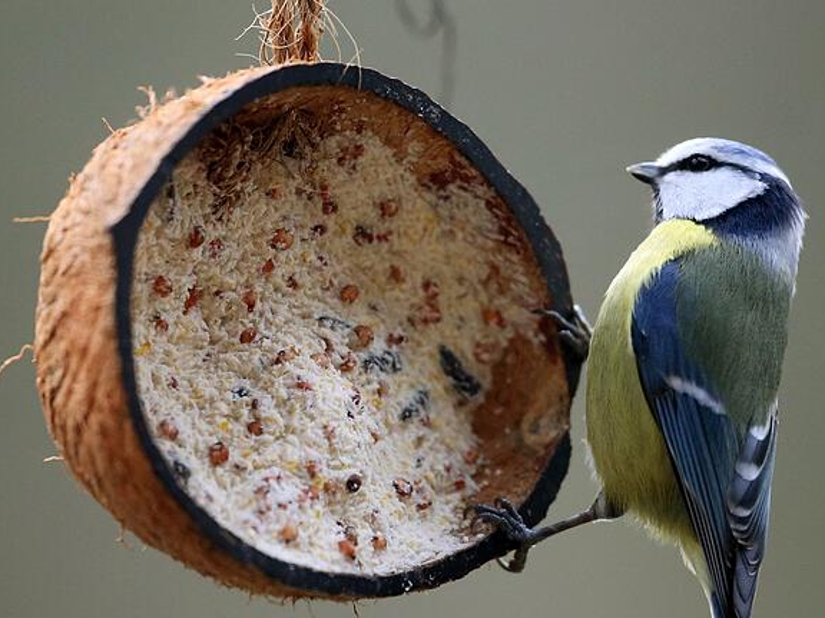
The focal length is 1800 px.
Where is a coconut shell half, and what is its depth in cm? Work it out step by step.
Location: (294, 308)
Endpoints: (88, 166), (539, 518)
Size in the image = √((539 − 88)² + (518 − 166)²) = 572 px
Physical size ≈ 10.6 cm
Depth = focal length × physical size ÷ size in the image = 1800 × 10.6 ÷ 572 = 33.4 cm
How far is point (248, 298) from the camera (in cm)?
33.5
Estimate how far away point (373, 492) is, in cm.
33.8
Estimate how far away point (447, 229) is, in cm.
36.2
